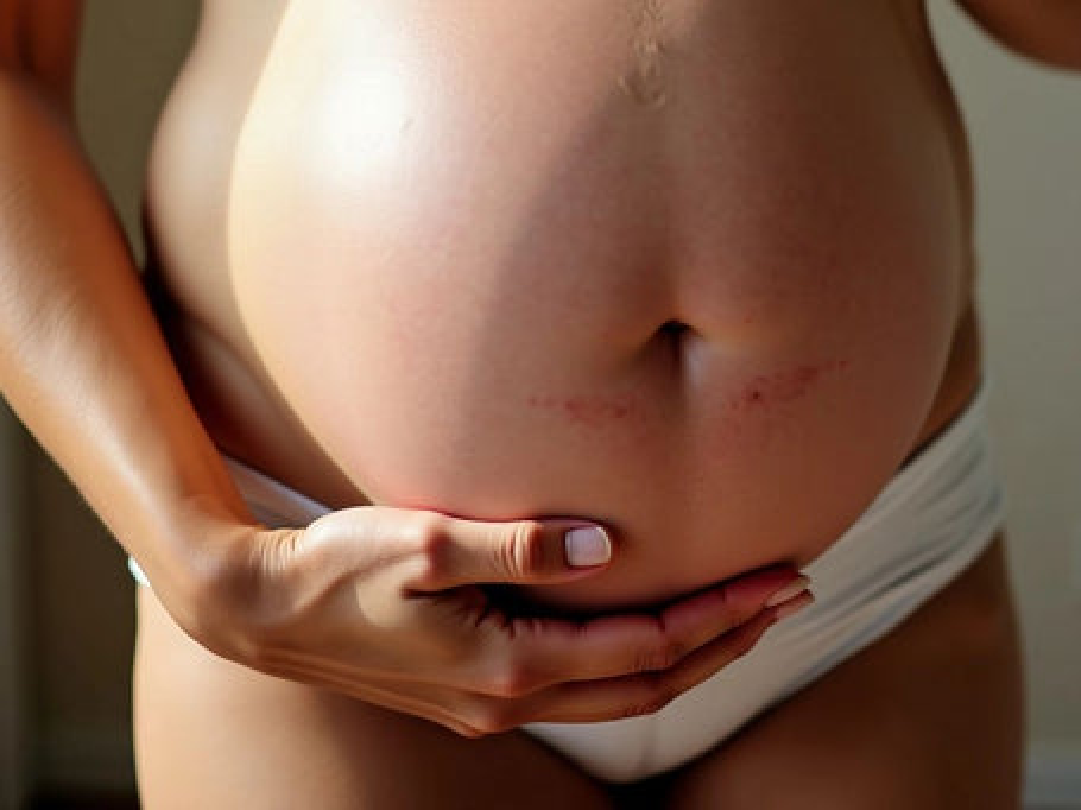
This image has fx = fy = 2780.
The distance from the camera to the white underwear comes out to 112.6 cm.
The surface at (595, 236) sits 99.2 cm from the camera.
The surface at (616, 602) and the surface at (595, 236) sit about 14.4 cm from each other.
